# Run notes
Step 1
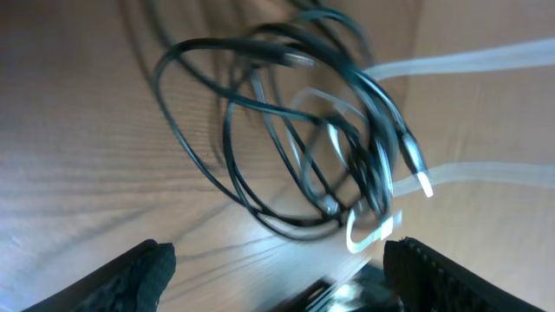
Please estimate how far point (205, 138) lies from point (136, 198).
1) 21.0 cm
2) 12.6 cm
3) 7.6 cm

3

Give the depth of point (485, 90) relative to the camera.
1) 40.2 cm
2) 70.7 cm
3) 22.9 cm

2

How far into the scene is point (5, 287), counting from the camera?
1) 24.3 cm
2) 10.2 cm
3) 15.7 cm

3

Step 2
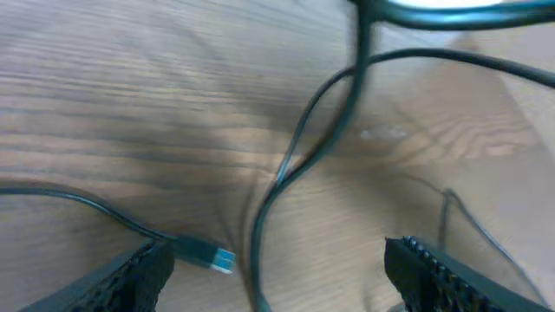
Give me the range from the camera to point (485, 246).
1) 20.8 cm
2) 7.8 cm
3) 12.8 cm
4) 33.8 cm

4

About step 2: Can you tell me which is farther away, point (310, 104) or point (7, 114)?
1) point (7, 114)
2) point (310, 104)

2

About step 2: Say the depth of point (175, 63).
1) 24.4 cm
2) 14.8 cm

1

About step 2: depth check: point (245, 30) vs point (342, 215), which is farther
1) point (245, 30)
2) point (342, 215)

1

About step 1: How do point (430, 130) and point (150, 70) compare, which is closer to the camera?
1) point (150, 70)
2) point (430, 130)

1

